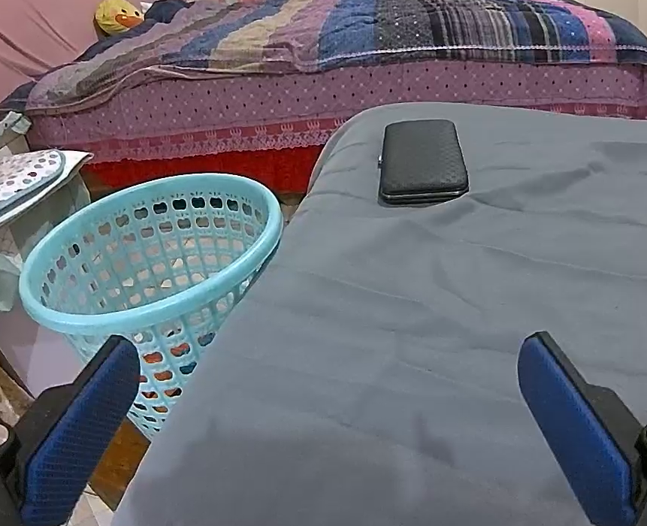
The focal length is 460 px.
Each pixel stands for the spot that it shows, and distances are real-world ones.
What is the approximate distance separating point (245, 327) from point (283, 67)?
101.5 cm

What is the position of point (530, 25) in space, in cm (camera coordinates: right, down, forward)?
(56.1, -62.3, 103.7)

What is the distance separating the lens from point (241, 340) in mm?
291

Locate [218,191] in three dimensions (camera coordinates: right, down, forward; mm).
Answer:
(-111, -75, 480)

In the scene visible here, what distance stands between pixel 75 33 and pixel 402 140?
1.98 m

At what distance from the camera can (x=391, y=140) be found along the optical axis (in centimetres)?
47.1

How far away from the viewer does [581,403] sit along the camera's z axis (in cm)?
7.8

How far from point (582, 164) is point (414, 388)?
30.5 centimetres

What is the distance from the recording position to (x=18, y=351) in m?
0.69

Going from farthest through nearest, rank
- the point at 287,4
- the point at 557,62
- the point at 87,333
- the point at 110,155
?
the point at 287,4
the point at 110,155
the point at 557,62
the point at 87,333

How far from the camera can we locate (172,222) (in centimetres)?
50.7

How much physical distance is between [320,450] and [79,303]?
0.34m

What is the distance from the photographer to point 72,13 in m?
1.71

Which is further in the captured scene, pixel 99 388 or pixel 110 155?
pixel 110 155

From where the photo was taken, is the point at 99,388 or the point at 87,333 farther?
the point at 87,333

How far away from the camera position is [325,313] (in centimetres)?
30.1

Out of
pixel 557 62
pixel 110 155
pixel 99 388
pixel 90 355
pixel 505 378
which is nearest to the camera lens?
pixel 99 388

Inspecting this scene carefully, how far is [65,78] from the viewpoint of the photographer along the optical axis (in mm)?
1301

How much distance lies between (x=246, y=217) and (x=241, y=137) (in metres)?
0.89

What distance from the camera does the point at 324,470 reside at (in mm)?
212

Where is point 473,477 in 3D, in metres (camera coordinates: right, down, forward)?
(0.070, 0.103, 0.196)

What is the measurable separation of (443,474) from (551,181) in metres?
0.29

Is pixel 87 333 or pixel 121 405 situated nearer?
pixel 121 405
